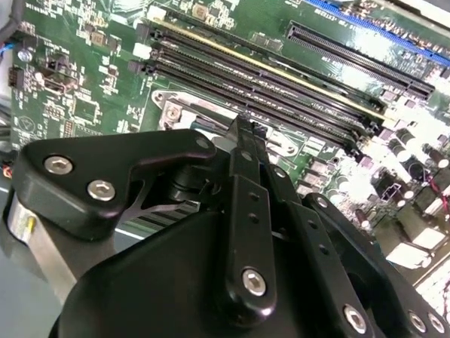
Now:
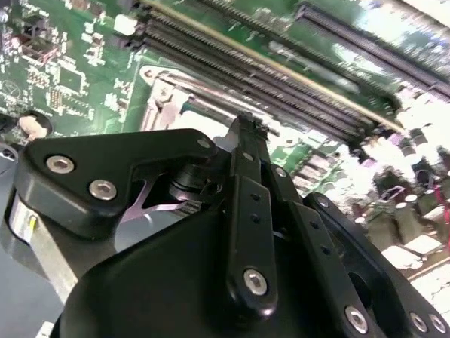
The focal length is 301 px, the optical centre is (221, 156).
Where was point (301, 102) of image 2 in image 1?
[299, 111]
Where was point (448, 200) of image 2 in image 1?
[443, 192]
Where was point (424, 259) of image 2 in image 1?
[433, 255]
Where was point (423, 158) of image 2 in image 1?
[413, 156]
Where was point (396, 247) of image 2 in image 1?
[403, 245]
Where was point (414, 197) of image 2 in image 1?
[412, 193]
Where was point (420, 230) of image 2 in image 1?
[423, 225]
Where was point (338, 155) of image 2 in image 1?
[336, 160]
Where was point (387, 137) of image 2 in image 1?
[378, 135]
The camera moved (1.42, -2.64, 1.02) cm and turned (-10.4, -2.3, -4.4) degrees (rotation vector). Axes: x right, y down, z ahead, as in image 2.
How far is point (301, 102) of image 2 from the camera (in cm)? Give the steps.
In image 1: (299, 111)
Lens distortion: small
With the camera's turn undone = (299, 111) rotated by (10.4, 2.3, 4.4) degrees = (321, 59)
Shift in y = 59 - 102 = -43 px
Pixels from centre = 59 - 156 = -97 px
Depth = (focal length * move down - pixels from centre * move ahead) / shift = (301 * (-2.64) - (-97) * 1.02) / (-43) = (-794.64 - (-98.94)) / (-43) = -695.7 / (-43) = 16.2 cm
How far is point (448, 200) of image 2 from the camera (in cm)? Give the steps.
In image 1: (443, 192)
Lens distortion: small
With the camera's turn undone = (443, 192) rotated by (10.4, 2.3, 4.4) degrees = (458, 155)
Shift in y = 155 - 200 = -45 px
Pixels from centre = 155 - 156 = -1 px
Depth = (focal length * move down - pixels from centre * move ahead) / shift = (301 * (-2.64) - (-1) * 1.02) / (-45) = (-794.64 - (-1.02)) / (-45) = -793.62 / (-45) = 17.6 cm
